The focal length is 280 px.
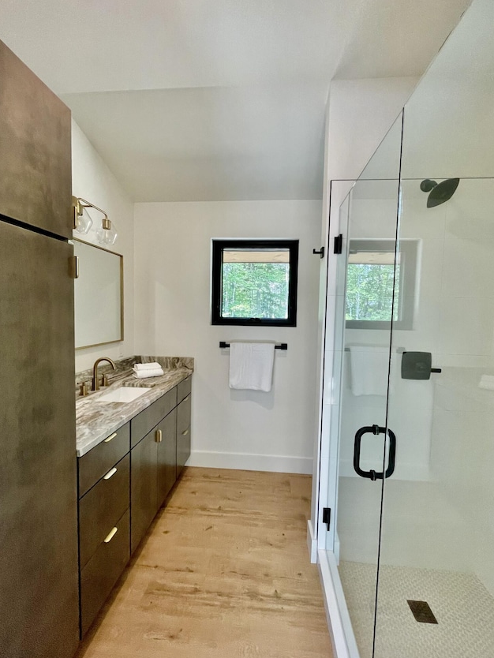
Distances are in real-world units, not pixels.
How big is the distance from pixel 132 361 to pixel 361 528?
2040 millimetres

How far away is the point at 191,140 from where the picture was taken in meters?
1.86

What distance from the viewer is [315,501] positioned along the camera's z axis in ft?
5.37

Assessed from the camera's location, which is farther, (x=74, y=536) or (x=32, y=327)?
(x=74, y=536)

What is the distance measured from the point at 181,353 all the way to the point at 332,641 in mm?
1994

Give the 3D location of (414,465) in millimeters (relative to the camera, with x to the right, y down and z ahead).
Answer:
(850, 695, 1412)

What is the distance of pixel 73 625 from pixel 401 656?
1173 mm

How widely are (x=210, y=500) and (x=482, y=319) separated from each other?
6.83 feet

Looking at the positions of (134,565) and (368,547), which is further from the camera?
(134,565)

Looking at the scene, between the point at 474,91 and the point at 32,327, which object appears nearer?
the point at 32,327

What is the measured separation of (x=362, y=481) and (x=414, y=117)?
159cm

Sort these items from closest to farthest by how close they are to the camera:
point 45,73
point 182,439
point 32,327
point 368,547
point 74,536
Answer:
1. point 32,327
2. point 74,536
3. point 368,547
4. point 45,73
5. point 182,439

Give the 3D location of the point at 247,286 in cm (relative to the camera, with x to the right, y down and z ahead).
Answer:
(0, -38, 250)

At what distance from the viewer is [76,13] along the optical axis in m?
1.15

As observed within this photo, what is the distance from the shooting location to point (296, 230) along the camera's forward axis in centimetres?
238

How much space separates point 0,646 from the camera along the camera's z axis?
2.41ft

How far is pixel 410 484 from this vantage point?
1.40 metres

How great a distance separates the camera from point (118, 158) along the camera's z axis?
6.64 ft

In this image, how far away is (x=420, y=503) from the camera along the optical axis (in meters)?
1.41

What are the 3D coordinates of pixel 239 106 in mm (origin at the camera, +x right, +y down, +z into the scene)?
(-43, -1282, 1617)

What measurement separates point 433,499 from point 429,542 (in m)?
0.20

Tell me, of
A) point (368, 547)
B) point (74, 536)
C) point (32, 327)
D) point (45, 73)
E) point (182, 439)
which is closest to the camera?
point (32, 327)

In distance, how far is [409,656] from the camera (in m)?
0.99
